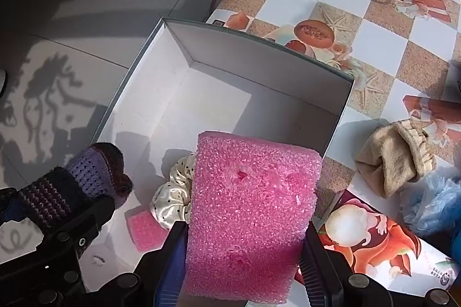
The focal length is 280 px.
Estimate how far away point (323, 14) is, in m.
0.322
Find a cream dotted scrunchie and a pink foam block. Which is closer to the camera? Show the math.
Cream dotted scrunchie: at (173, 190), depth ≈ 28.3 cm
Pink foam block: at (251, 213), depth ≈ 10.5 cm
Compare the depths: 10.5 < 28.3
Closer to the camera: pink foam block
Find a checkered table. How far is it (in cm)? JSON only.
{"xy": [435, 27], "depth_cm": 28.5}
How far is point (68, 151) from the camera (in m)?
1.075
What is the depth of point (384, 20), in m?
0.302
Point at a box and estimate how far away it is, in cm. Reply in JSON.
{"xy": [263, 62], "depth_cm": 26.4}
